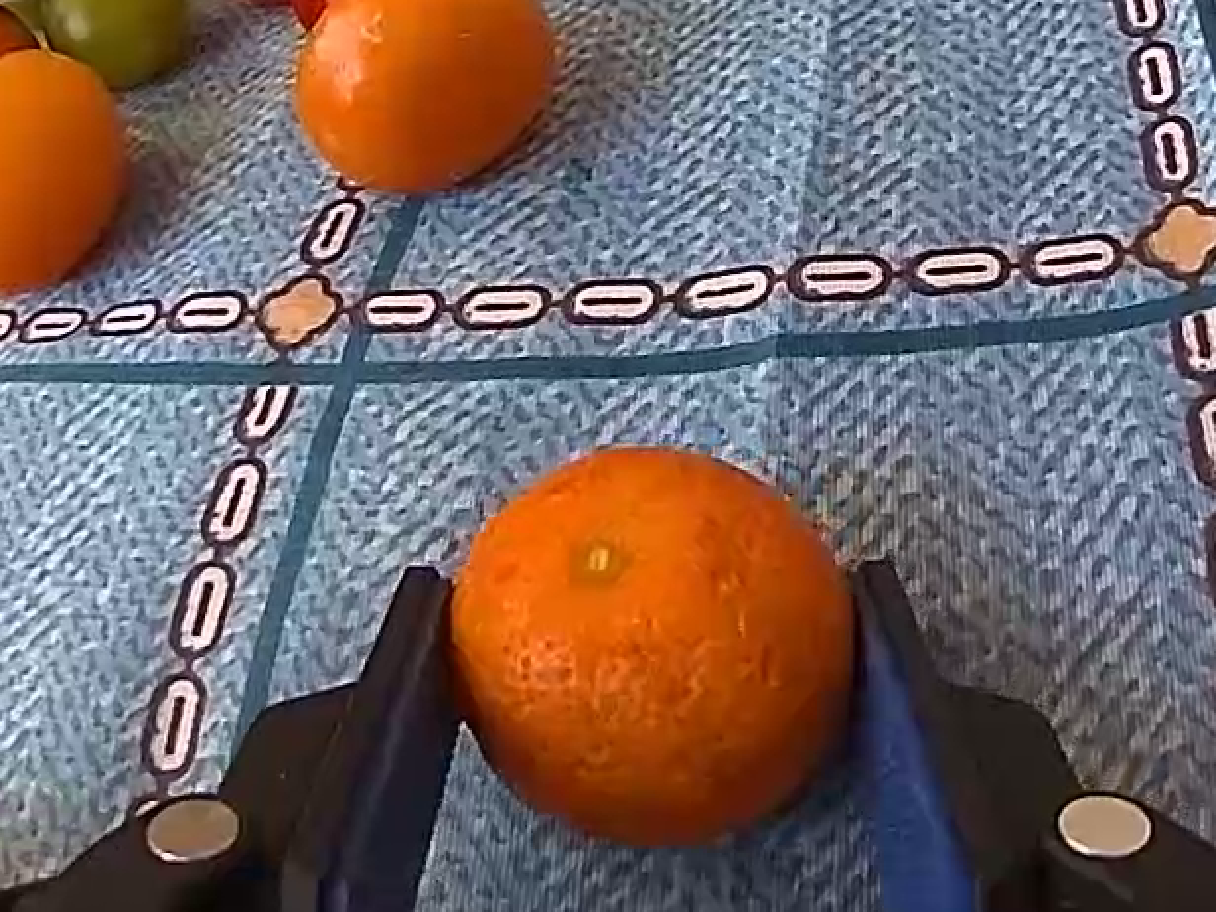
<question>Looking at the picture, is the orange at pixel <654, 628> down or up from the blue patterned cloth at pixel <1203, 103>? Just say which.
1. down
2. up</question>
<answer>1</answer>
<question>If the gripper picked up the blue patterned cloth at pixel <1203, 103>, would it bring it closer to the camera or farther from the camera to place it at the orange at pixel <654, 628>?
1. farther
2. closer</question>
<answer>2</answer>
<question>Is the orange at pixel <654, 628> to the left or right of the blue patterned cloth at pixel <1203, 103> in the image?
1. right
2. left</question>
<answer>2</answer>
<question>Is the orange at pixel <654, 628> narrow enough to grasp if the fingers open to 1.8 cm?
1. No
2. Yes</question>
<answer>1</answer>
